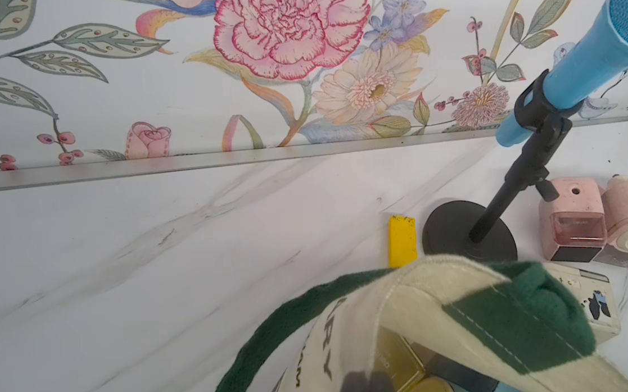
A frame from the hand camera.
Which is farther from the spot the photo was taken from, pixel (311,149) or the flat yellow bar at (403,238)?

Pixel (311,149).

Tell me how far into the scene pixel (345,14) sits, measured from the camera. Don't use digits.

Thirty-eight centimetres.

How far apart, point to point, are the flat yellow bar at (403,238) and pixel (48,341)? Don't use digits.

Thirty-three centimetres.

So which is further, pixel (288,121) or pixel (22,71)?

Pixel (288,121).

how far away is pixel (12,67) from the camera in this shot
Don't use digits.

Thirty-eight centimetres.

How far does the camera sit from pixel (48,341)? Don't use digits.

Thirty-five centimetres.

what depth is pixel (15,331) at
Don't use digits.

Thirty-six centimetres.

